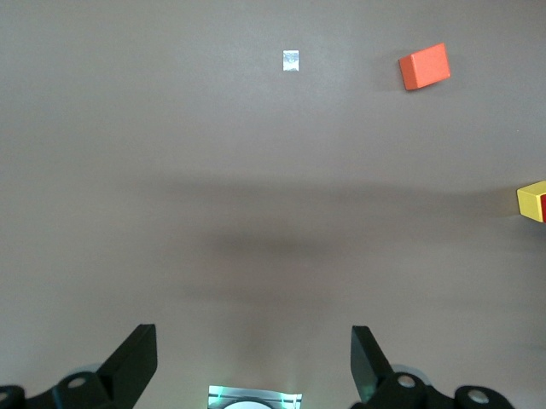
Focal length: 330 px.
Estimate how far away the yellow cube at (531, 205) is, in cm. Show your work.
Physical size: about 5.8 cm
Edge pixels: (531, 184), (531, 218)
Size in pixels = 218 - 184 = 34 px
Distance from the camera = focal length * physical size / size in pixels = 330 * 5.8 / 34 = 56.3 cm
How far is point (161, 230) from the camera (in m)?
0.591
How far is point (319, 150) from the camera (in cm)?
55.4
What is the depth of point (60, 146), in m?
0.552
